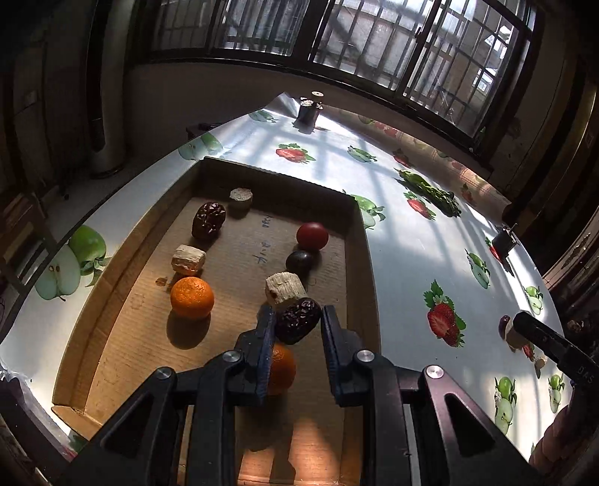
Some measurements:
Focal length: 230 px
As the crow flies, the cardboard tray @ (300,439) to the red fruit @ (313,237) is 7 inches.
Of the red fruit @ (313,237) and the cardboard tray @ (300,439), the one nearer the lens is the cardboard tray.
